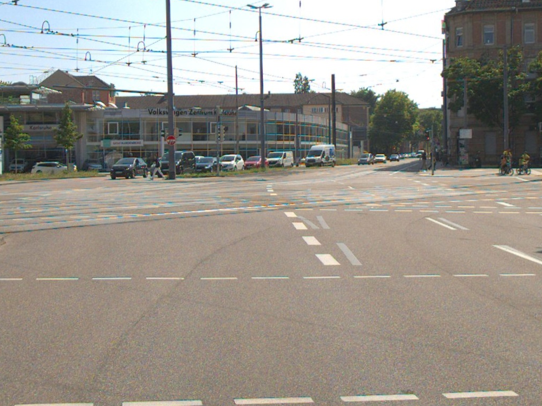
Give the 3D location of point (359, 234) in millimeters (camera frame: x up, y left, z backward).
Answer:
(-615, -1785, -17549)

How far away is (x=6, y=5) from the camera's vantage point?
22.6 metres

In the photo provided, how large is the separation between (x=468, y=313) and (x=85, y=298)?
410 cm

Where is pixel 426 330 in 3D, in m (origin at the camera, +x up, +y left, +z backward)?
(-1.10, -1.41, -7.96)

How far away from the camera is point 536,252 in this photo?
14764 millimetres

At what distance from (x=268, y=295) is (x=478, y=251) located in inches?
235

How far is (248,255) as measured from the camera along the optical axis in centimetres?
1399

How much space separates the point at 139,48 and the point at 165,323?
2530 centimetres

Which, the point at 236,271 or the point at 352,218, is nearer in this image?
the point at 236,271

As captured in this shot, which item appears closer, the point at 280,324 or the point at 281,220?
the point at 280,324

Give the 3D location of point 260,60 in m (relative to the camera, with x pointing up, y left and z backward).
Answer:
(12.17, 0.92, -76.85)

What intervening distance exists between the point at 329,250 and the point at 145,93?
4249 centimetres

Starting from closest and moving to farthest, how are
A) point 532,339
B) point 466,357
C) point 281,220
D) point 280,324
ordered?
point 466,357 → point 532,339 → point 280,324 → point 281,220

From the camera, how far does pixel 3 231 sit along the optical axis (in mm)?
17796

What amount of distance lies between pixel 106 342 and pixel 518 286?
5.72 metres

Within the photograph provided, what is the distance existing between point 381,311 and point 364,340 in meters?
1.37

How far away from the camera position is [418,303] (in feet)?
31.3

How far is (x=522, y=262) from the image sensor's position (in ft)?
43.8

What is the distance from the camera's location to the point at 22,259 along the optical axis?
13087 millimetres

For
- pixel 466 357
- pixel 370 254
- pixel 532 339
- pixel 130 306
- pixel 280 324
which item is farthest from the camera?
pixel 370 254

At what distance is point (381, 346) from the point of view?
7247 mm

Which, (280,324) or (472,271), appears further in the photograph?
(472,271)

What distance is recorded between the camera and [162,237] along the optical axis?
16.7 m
